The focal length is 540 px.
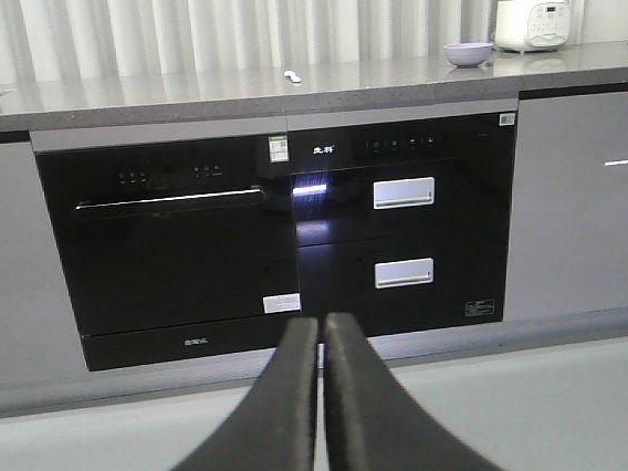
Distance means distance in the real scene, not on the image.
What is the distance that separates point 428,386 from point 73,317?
972 mm

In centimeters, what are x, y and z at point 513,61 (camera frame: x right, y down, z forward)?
(57.8, -50.5, 157.8)

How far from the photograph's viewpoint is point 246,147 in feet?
4.379

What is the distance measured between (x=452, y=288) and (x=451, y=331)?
0.150 meters

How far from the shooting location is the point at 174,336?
1.514 meters

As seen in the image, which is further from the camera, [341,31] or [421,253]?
[341,31]

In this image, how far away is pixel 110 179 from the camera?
1318 mm

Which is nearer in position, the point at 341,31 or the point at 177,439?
the point at 177,439

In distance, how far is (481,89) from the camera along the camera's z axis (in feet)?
4.388

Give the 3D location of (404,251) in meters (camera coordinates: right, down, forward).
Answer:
(0.247, 0.044, 1.508)

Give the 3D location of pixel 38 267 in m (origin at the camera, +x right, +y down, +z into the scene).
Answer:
(-0.681, 0.077, 1.374)

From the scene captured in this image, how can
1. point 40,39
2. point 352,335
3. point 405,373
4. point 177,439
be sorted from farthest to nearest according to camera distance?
point 40,39
point 405,373
point 177,439
point 352,335

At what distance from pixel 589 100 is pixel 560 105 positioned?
7.9cm

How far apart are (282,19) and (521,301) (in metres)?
1.181

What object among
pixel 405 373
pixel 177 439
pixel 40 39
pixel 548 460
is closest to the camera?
pixel 548 460

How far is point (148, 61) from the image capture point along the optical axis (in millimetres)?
1861

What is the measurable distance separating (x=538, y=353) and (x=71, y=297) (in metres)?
1.332

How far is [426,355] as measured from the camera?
1.667 metres

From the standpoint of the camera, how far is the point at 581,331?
1707mm

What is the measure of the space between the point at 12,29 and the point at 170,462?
1.420m

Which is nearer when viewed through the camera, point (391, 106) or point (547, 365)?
point (391, 106)

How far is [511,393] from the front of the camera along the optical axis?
1517mm

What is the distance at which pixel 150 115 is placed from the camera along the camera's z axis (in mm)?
1267
